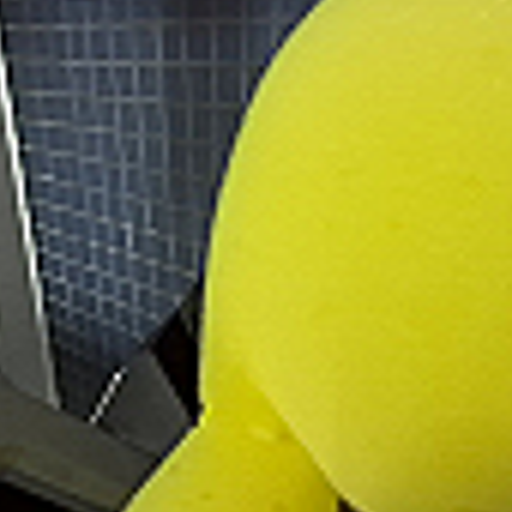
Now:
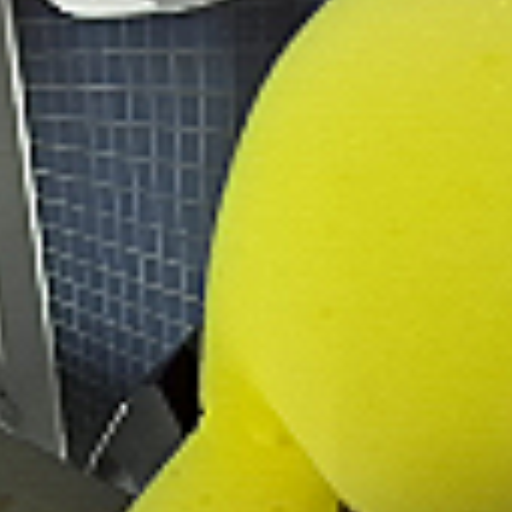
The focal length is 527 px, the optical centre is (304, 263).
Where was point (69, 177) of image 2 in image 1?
[56, 153]
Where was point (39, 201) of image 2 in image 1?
[26, 178]
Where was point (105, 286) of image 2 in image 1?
[96, 262]
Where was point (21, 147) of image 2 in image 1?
[4, 123]
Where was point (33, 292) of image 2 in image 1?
[21, 267]
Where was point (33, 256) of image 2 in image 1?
[21, 231]
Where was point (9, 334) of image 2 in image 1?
[0, 312]
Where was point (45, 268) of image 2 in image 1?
[33, 243]
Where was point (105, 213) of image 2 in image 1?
[94, 190]
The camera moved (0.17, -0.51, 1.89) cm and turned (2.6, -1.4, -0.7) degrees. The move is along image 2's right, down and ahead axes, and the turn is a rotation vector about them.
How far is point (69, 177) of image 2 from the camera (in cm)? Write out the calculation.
Same point in image 1: (56, 153)
Lens distortion: small
With the camera's turn undone = (56, 153) rotated by (-2.6, 1.4, 0.7) degrees = (75, 176)
Parallax in x = 75 - 69 = 6 px, too small to triangulate
Estimated depth ≈ 95.2 cm
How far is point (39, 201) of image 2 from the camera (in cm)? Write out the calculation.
Same point in image 1: (26, 178)
Lens distortion: small
With the camera's turn undone = (26, 178) rotated by (-2.6, 1.4, 0.7) degrees = (45, 200)
Parallax in x = 45 - 39 = 6 px, too small to triangulate
Estimated depth ≈ 102.5 cm
